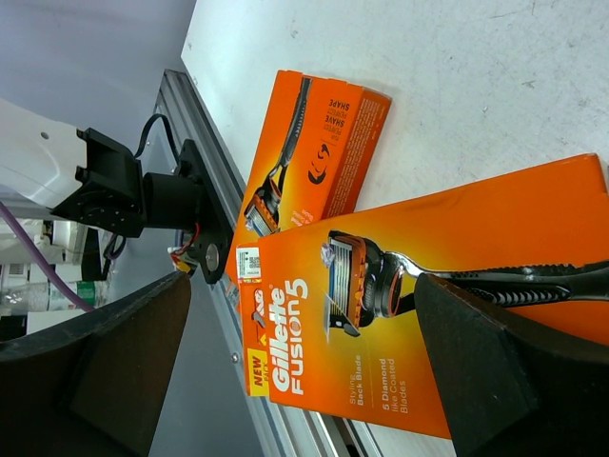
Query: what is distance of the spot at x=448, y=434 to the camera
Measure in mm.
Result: 147 mm or so.
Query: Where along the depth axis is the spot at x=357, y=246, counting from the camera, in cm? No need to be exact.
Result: That's 18 cm.
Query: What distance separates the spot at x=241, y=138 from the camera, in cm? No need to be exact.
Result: 38 cm or so.
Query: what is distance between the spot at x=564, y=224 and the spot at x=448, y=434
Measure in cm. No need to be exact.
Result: I get 9 cm.
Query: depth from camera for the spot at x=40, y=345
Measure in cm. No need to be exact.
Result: 8 cm.
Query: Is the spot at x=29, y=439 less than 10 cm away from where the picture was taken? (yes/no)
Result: yes
